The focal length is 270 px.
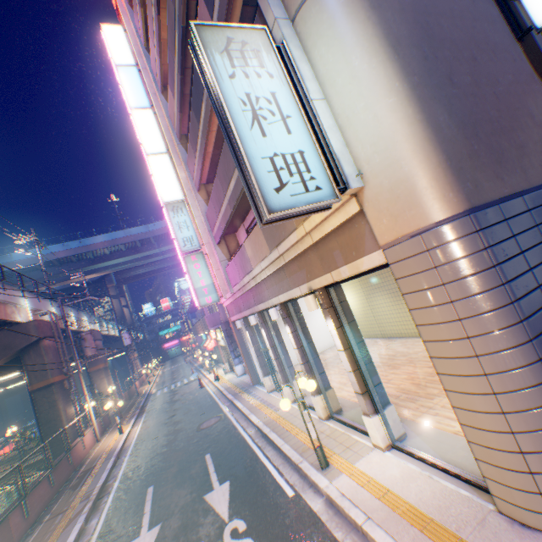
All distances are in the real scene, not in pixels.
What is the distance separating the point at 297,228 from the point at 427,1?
16.2 ft

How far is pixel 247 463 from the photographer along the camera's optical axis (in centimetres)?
880

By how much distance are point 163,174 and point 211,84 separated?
1486 cm

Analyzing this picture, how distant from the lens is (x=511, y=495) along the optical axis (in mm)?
3947

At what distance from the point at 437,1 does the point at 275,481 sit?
38.2 ft

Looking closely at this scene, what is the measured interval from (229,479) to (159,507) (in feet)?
7.41

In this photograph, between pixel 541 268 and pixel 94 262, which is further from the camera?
pixel 94 262

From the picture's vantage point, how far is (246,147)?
13.2ft

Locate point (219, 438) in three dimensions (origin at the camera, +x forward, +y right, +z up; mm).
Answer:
(11641, -2201, -7184)

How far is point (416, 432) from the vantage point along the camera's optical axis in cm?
683

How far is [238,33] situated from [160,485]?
13033 mm

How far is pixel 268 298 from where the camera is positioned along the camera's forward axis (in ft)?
34.6

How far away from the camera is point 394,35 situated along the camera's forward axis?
450cm

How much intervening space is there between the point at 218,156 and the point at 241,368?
51.2 ft

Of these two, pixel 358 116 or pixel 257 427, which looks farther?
pixel 257 427

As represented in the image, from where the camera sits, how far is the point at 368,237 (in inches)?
197

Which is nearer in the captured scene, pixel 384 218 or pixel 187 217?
pixel 384 218

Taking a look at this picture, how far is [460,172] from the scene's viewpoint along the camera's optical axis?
4.18 meters

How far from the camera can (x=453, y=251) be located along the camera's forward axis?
3.96 metres

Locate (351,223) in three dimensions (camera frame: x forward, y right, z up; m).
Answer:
(5.29, 1.58, 0.92)

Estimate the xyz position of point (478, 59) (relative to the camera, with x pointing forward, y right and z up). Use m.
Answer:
(5.27, 4.02, 4.11)

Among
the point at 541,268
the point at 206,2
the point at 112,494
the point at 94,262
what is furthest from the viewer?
the point at 94,262

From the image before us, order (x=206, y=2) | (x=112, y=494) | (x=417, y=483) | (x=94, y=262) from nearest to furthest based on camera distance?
(x=417, y=483), (x=206, y=2), (x=112, y=494), (x=94, y=262)
